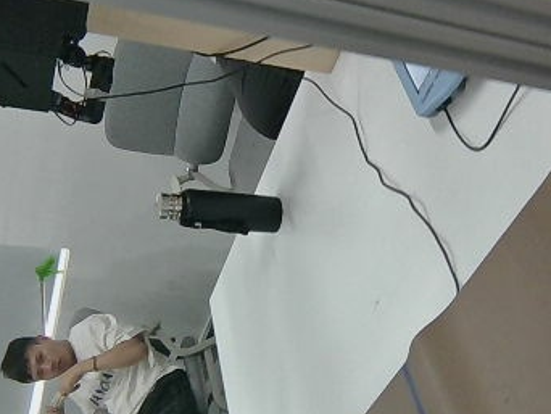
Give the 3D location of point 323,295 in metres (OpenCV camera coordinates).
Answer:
(0.077, 0.144, 1.203)

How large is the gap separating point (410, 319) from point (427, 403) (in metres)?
0.239

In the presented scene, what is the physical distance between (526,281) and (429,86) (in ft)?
1.186

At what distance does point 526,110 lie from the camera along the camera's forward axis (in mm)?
784

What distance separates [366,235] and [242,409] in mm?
590

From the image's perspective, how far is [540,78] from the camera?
47.6 centimetres

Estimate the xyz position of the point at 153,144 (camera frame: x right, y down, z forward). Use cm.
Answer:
(-42.9, -22.2, 268.3)

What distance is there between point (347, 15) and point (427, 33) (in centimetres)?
5.3

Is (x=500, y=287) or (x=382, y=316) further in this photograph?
(x=382, y=316)

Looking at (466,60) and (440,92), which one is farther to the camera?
(440,92)

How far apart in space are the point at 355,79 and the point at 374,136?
0.119m

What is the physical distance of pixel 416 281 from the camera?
0.954 m

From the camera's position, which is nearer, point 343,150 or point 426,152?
point 426,152

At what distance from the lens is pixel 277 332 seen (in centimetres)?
136.8

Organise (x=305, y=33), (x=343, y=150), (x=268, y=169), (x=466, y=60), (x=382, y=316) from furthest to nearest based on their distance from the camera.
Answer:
(x=268, y=169) → (x=343, y=150) → (x=382, y=316) → (x=466, y=60) → (x=305, y=33)

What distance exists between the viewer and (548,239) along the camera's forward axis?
0.589 meters

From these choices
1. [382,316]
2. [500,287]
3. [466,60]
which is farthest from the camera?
[382,316]

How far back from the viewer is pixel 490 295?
2.132 ft

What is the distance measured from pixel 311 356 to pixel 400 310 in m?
0.281

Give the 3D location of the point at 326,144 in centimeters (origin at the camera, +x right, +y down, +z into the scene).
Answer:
(8.5, -10.5, 124.3)

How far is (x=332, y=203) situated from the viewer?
3.935 ft

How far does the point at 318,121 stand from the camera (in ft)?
4.191

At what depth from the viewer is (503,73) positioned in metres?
0.465
